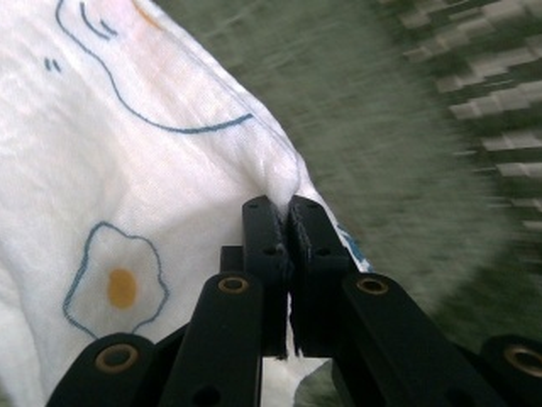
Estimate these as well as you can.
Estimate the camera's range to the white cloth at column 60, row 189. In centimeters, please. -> The camera is 11.0 cm from the white cloth at column 60, row 189.
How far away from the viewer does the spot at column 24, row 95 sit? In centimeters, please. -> The spot at column 24, row 95 sits about 10.5 cm away.
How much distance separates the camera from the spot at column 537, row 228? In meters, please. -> Roughly 0.157 m from the viewpoint.
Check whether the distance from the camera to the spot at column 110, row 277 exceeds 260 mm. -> nope
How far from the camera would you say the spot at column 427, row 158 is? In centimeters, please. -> Close to 15.5 cm.
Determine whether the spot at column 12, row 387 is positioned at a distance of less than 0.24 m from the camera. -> yep
